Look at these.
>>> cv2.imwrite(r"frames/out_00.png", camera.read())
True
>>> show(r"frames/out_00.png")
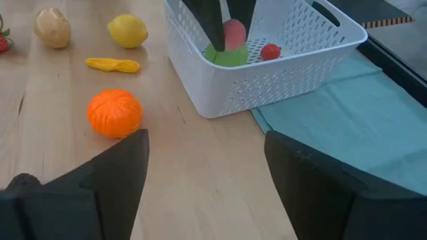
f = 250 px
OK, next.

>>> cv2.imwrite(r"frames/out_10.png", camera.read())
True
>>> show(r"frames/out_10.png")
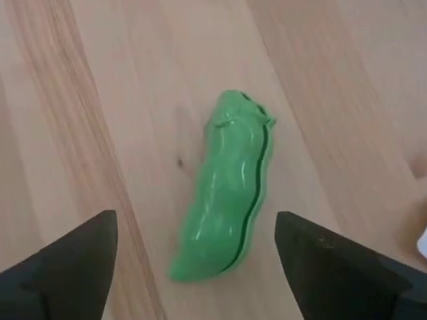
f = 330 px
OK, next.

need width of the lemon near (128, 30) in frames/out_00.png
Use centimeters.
4.7 cm, roughly.
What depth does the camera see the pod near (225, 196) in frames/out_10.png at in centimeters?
Roughly 13.4 cm.
